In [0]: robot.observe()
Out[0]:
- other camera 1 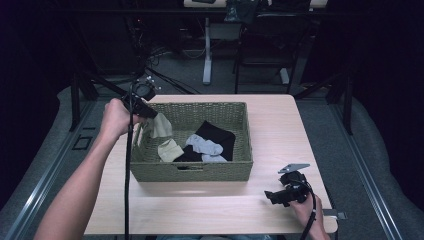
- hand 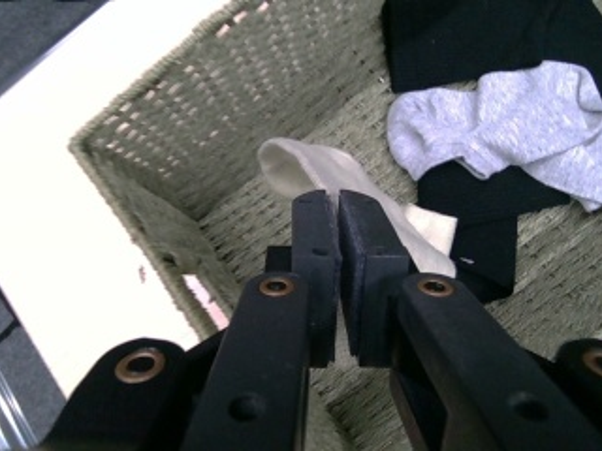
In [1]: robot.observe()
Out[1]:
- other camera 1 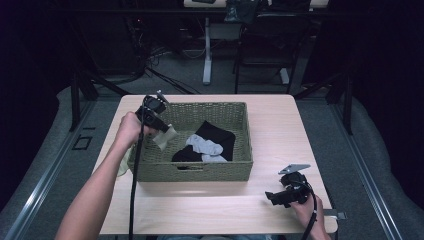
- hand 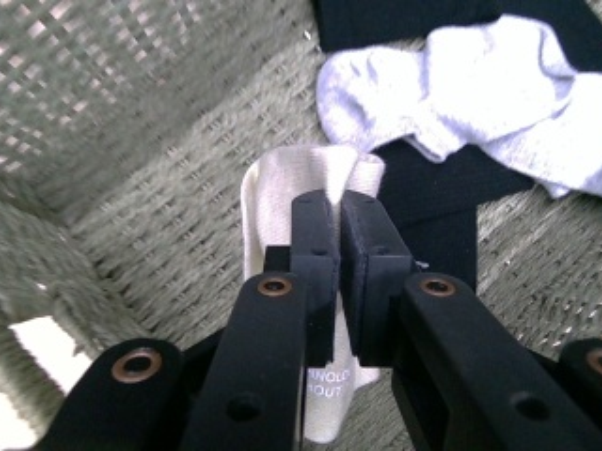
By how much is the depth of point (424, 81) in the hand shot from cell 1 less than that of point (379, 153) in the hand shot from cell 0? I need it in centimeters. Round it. 8 cm.
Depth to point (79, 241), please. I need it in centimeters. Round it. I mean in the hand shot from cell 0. Approximately 35 cm.
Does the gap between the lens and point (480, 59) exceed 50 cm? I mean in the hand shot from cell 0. Nope.
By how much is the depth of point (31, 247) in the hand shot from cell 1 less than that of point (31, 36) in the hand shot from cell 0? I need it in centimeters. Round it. 97 cm.
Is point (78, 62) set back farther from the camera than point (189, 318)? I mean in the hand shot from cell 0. Yep.
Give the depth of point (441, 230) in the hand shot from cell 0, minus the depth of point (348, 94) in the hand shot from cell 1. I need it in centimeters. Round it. 4 cm.
